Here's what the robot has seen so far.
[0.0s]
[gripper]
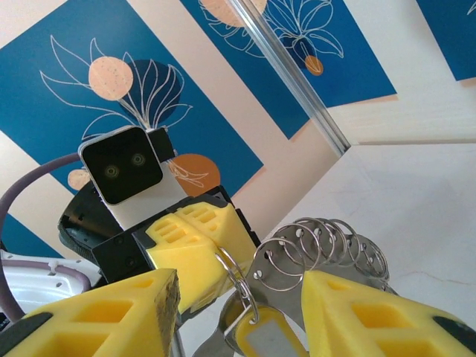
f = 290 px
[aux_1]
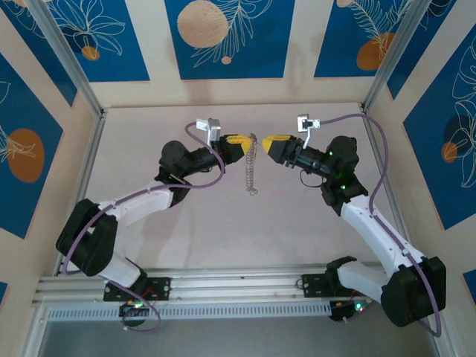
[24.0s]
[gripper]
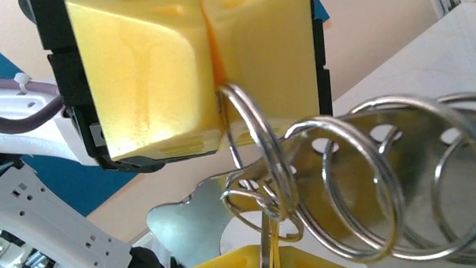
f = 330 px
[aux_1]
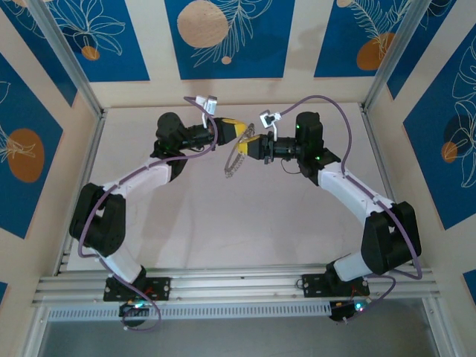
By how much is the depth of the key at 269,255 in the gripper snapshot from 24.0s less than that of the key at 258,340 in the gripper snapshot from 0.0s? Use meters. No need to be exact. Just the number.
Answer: 0.04
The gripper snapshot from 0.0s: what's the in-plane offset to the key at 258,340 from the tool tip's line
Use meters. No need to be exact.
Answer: right by 0.01 / down by 0.05
